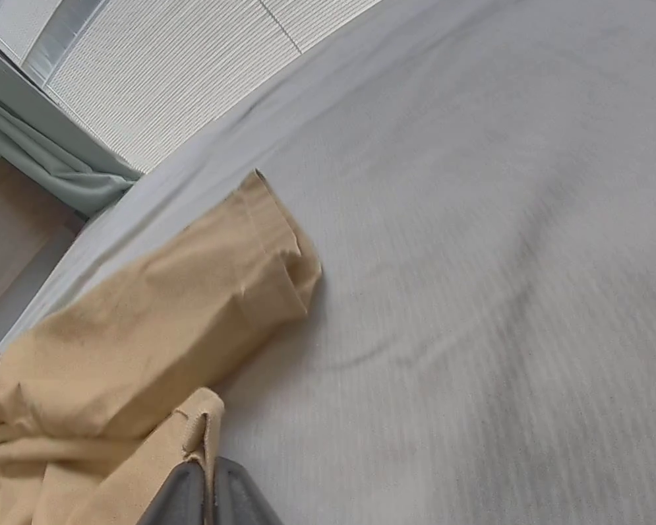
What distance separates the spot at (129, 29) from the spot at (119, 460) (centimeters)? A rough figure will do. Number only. 124
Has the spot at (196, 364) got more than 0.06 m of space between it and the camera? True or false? True
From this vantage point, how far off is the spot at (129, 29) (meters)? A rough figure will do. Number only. 0.86
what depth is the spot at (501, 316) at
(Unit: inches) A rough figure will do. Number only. 4
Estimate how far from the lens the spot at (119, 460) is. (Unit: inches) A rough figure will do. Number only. 5
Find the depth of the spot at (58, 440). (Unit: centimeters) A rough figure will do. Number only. 14
